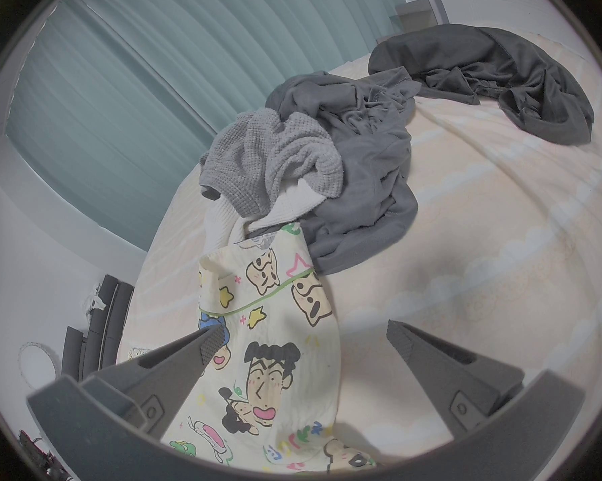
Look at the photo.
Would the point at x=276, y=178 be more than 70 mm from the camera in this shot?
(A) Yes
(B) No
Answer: (A)
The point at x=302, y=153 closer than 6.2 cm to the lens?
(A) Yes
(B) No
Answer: (B)
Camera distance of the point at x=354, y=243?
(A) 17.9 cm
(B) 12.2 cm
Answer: (B)
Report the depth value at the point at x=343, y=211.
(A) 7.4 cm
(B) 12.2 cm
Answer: (B)
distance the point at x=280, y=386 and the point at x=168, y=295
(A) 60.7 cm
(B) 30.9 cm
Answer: (B)
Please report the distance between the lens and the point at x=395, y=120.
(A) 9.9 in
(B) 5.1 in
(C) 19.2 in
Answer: (B)
